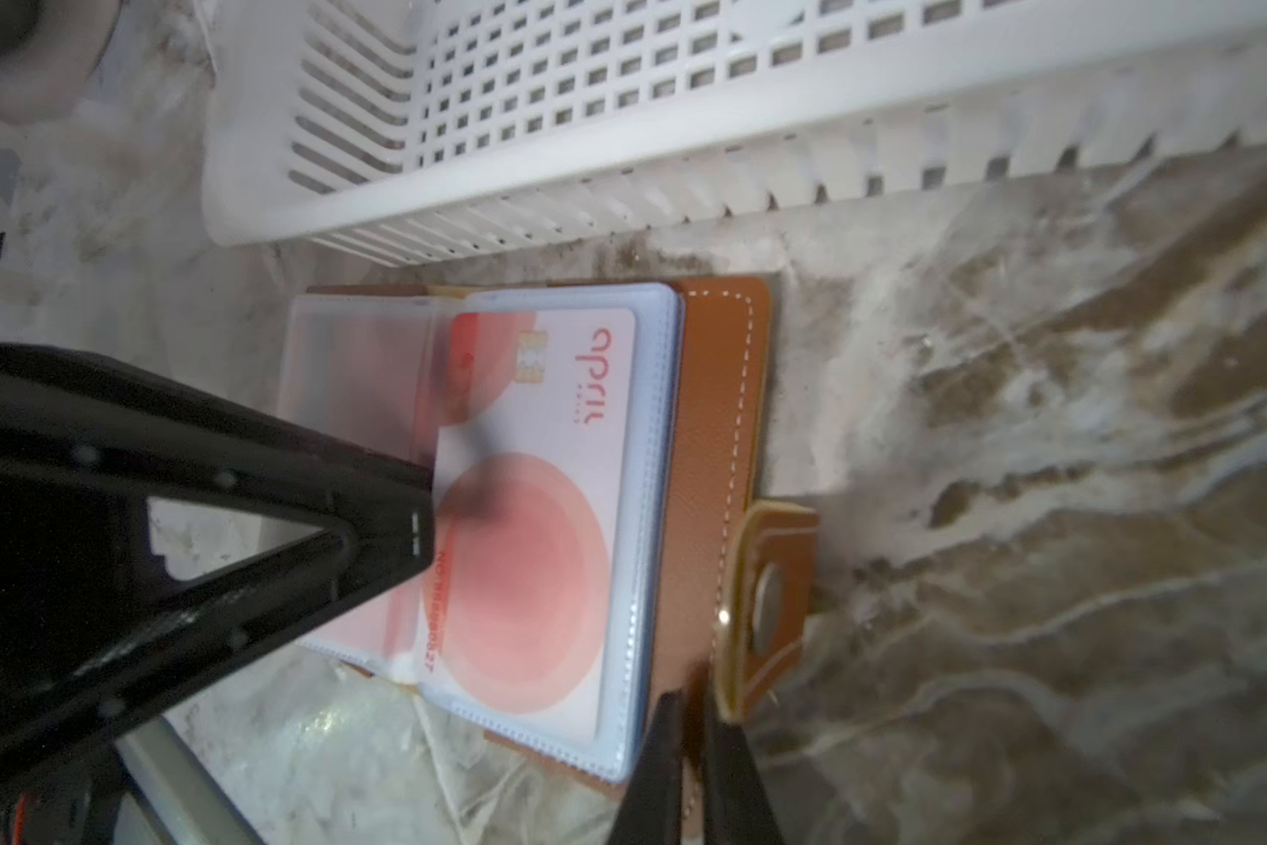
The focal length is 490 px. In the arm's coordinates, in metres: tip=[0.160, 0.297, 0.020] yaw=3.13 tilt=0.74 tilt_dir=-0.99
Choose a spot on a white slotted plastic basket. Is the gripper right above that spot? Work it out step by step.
White slotted plastic basket: at (422, 130)
Where the gripper would land: (704, 705)
Error right in the picture ~ -0.092 m
Error up in the picture ~ 0.146 m
Picture right, in the arm's axes = (cos(yaw), sin(yaw)) = (cos(3.13), sin(3.13)) = (-1.000, 0.012)
Picture up, in the arm's axes = (-sin(yaw), cos(yaw)) = (-0.012, -1.000)
Move = error right * picture right + error up * picture up = -0.092 * (-1.000, 0.012) + 0.146 * (-0.012, -1.000) = (0.090, -0.147) m
Target = tip + move = (0.160, 0.297) + (0.090, -0.147) = (0.250, 0.150) m
Distance to move = sqrt(0.090**2 + (-0.147)**2) = 0.172 m
Lined up (within 0.02 m)? 0.172 >= 0.02, so no
